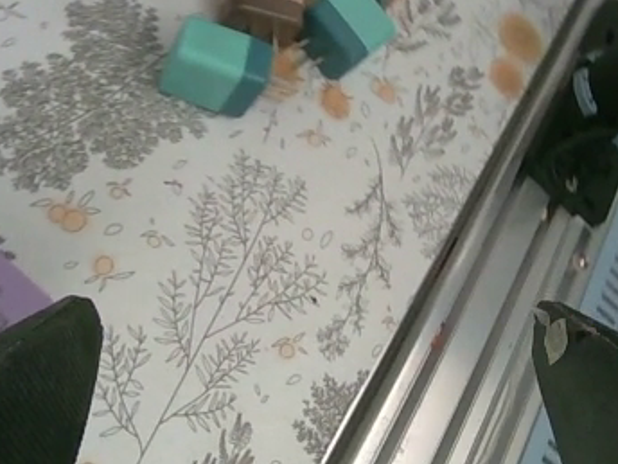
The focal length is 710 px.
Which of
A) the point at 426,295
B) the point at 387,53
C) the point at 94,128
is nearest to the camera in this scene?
the point at 94,128

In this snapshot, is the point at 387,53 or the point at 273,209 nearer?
the point at 273,209

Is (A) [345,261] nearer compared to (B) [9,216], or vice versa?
(B) [9,216]

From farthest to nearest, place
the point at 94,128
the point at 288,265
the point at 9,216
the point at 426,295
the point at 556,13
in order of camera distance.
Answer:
the point at 556,13 > the point at 426,295 > the point at 288,265 > the point at 94,128 > the point at 9,216

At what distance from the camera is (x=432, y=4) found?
465 mm

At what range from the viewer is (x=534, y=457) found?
39.7 cm

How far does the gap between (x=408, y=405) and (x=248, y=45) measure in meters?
0.200

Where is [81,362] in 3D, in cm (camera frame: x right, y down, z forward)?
(-4.5, 2.6, 13.8)

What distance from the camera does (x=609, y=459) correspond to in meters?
0.109

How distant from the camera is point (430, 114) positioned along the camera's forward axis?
43.6cm

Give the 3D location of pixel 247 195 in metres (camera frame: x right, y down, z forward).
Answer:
(-0.032, -0.019, 0.361)

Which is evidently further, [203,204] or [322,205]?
[322,205]

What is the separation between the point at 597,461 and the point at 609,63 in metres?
0.412

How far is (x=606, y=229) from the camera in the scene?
47.9 cm

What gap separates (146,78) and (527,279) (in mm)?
254

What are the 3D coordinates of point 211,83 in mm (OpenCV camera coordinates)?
(-47, -72, 339)

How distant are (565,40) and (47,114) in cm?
37.7

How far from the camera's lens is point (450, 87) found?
1.477ft

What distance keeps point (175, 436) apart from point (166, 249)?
8.5 centimetres

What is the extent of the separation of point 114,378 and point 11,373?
0.207 metres

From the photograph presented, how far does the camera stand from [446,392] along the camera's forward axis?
0.383 meters

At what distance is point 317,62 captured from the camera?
0.403m

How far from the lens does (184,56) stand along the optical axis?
1.067 feet
